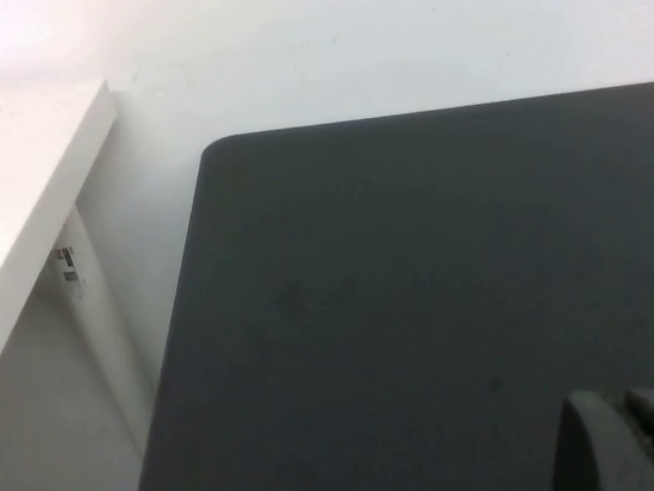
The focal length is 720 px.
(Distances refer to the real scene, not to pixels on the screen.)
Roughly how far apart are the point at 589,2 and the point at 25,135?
0.430 m

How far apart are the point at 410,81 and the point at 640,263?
0.247 meters

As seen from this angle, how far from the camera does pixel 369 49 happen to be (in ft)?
1.876

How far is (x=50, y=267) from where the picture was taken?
1.779 feet

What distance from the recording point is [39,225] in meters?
0.443

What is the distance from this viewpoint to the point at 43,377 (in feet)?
2.225

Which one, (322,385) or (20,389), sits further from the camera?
(20,389)

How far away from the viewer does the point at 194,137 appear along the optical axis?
60.5 centimetres

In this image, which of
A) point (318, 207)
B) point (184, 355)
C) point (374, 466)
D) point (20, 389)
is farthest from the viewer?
point (20, 389)

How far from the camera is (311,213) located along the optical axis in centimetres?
50.8

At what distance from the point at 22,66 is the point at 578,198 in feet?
1.379

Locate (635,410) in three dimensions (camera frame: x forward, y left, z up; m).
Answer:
(0.104, -0.044, -0.024)

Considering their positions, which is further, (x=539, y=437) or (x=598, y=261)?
(x=598, y=261)

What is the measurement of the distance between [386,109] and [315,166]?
91mm

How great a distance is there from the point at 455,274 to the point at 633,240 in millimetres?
112

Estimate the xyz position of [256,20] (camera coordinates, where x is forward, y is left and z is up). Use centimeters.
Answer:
(55.2, 5.3, 16.9)

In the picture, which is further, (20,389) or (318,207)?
(20,389)

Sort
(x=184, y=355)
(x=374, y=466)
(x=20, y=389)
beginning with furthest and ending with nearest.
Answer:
(x=20, y=389) > (x=184, y=355) > (x=374, y=466)

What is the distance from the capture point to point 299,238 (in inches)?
19.10

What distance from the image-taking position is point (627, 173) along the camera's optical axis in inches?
19.75

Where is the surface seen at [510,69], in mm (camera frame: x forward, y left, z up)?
(591, -149, 143)

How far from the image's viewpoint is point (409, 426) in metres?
0.353

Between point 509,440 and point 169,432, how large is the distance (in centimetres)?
16.7
